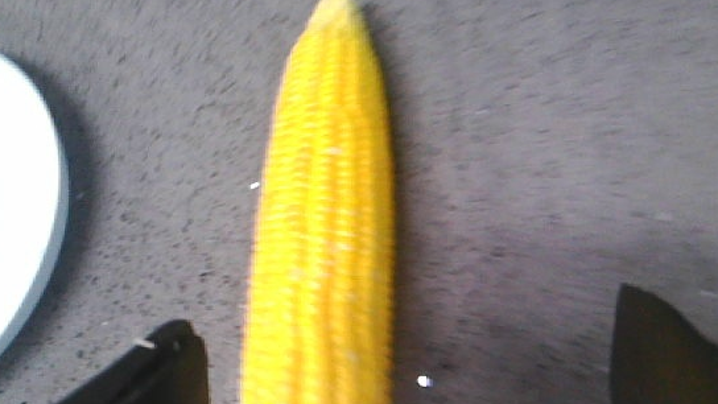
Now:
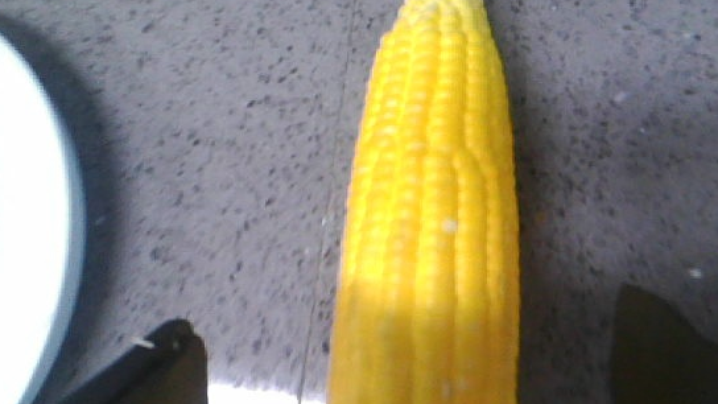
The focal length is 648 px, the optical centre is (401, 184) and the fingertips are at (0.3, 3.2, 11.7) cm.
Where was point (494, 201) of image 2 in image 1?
[368, 141]
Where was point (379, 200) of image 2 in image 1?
[287, 140]
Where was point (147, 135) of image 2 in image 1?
[119, 133]
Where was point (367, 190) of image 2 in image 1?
[279, 137]
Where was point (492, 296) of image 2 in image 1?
[365, 198]
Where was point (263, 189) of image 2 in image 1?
[209, 166]
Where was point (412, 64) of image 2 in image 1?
[310, 56]
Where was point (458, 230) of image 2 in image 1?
[341, 154]
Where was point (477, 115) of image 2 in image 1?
[355, 87]
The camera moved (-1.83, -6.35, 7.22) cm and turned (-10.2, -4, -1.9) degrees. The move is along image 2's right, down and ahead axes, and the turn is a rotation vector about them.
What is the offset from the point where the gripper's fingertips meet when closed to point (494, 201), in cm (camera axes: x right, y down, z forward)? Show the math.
In image 1: (368, 141)
Lens distortion: small
With the camera's turn undone = (368, 141) rotated by (10.2, 4, 1.9) degrees = (417, 22)
Parallax in y = 22 - 201 = -179 px
Pixels from centre = 22 - 184 = -162 px
Depth = (focal length * move down - pixels from centre * move ahead) / parallax = (648 * (-6.35) - (-162) * 7.22) / (-179) = (-4114.8 - (-1169.64)) / (-179) = -2945.16 / (-179) = 16.5 cm
Right of the camera = (x - centre x) * depth / focal length = (494 - 401) * 16.5 / 648 = 2.4 cm
Down from the camera = (y - centre y) * depth / focal length = (201 - 184) * 16.5 / 648 = 0.4 cm
Offset = (right, down, depth) - fingertips = (2.4, 0.4, 16.5) - (0.3, 3.2, 11.7) = (2.1, -2.8, 4.8) cm
Between the fingers? no
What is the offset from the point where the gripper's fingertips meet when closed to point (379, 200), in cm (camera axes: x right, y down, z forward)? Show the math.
In image 1: (287, 140)
Lens distortion: small
With the camera's turn undone = (287, 140) rotated by (10.2, 4, 1.9) degrees = (334, 19)
Parallax in y = 19 - 200 = -181 px
Pixels from centre = 19 - 184 = -165 px
Depth = (focal length * move down - pixels from centre * move ahead) / parallax = (648 * (-6.35) - (-165) * 7.22) / (-181) = (-4114.8 - (-1191.3)) / (-181) = -2923.5 / (-181) = 16.2 cm
Right of the camera = (x - centre x) * depth / focal length = (379 - 401) * 16.2 / 648 = -0.5 cm
Down from the camera = (y - centre y) * depth / focal length = (200 - 184) * 16.2 / 648 = 0.4 cm
Offset = (right, down, depth) - fingertips = (-0.5, 0.4, 16.2) - (0.3, 3.2, 11.7) = (-0.8, -2.8, 4.5) cm
Between the fingers? no
